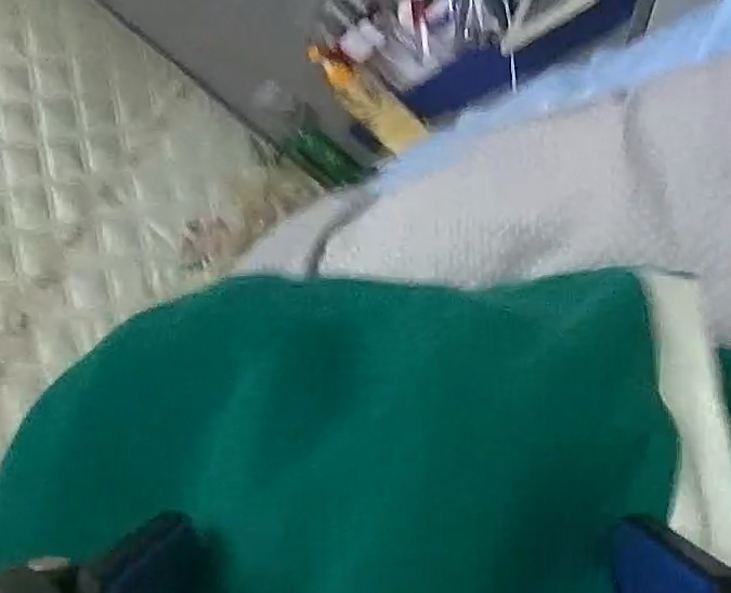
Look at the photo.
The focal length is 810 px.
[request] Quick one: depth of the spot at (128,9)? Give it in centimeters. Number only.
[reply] 102.6
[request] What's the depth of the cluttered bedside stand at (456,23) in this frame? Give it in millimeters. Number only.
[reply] 1109
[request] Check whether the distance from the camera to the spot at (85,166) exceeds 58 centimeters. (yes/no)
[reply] Yes.
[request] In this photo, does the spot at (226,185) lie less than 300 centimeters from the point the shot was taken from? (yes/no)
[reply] Yes.
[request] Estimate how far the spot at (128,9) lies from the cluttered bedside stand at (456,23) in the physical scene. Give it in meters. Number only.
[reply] 0.463
